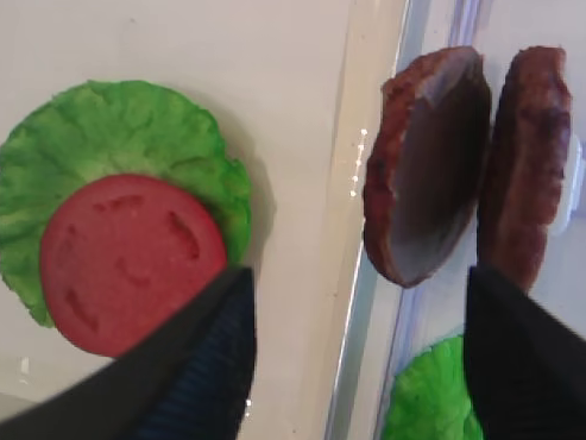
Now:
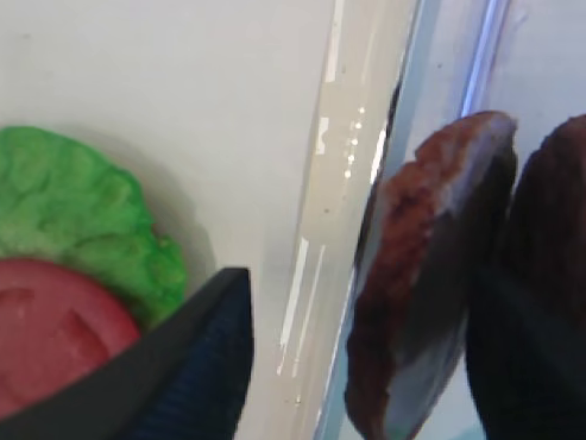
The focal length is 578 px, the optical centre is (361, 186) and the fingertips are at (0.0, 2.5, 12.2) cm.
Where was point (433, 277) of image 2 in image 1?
[417, 146]
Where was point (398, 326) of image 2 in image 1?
[393, 169]
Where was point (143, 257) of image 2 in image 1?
[219, 175]
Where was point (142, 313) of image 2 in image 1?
[219, 216]
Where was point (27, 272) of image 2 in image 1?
[138, 185]
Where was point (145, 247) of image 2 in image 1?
[221, 167]
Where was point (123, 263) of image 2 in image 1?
[205, 179]
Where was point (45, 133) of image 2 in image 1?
[150, 85]
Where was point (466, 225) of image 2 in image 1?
[444, 120]
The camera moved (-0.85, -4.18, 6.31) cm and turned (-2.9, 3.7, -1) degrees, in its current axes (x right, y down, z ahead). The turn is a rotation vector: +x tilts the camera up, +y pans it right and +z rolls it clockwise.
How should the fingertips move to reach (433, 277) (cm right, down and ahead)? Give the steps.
Match in image 1: (417, 146)
Lens distortion: small
Corrected for the turn = (417, 146) rotated by (2.9, -3.7, 1) degrees = (381, 117)
Shift in y = 117 - 277 = -160 px
Pixels from centre = 117 - 186 = -69 px
Depth = (focal length × move down - pixels from centre × move ahead) / shift = (578 × (-4.18) - (-69) × 6.31) / (-160) = (-2416.04 - (-435.39)) / (-160) = -1980.65 / (-160) = 12.4 cm
Right of the camera = (x - centre x) × depth / focal length = (433 - 361) × 12.4 / 578 = 1.5 cm
Down from the camera = (y - centre y) × depth / focal length = (277 - 186) × 12.4 / 578 = 2.0 cm
Offset = (right, down, depth) - fingertips = (1.5, 2.0, 12.4) - (0.0, 2.5, 12.2) = (1.5, -0.5, 0.2) cm
Would closing now pinch that exact spot? yes
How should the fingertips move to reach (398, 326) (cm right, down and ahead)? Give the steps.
Match in image 1: (393, 169)
Lens distortion: small
Corrected for the turn = (393, 169) rotated by (2.9, -3.7, 1) degrees = (356, 140)
Shift in y = 140 - 326 = -186 px
Pixels from centre = 140 - 186 = -46 px
Depth = (focal length × move down - pixels from centre × move ahead) / shift = (578 × (-4.18) - (-46) × 6.31) / (-186) = (-2416.04 - (-290.26)) / (-186) = -2125.78 / (-186) = 11.4 cm
Right of the camera = (x - centre x) × depth / focal length = (398 - 361) × 11.4 / 578 = 0.7 cm
Down from the camera = (y - centre y) × depth / focal length = (326 - 186) × 11.4 / 578 = 2.8 cm
Offset = (right, down, depth) - fingertips = (0.7, 2.8, 11.4) - (0.0, 2.5, 12.2) = (0.7, 0.3, -0.8) cm
Would closing now pinch that exact spot? yes
